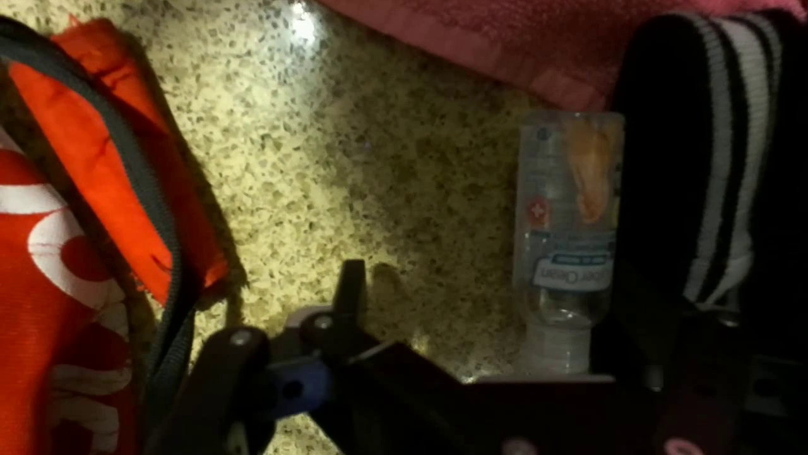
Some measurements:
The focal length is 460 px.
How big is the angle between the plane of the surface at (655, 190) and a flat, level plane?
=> 47 deg
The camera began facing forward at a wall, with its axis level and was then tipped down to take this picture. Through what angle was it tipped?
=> 80 deg
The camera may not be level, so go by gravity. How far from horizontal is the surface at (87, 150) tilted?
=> 11 deg
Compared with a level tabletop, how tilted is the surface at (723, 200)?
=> 6 deg
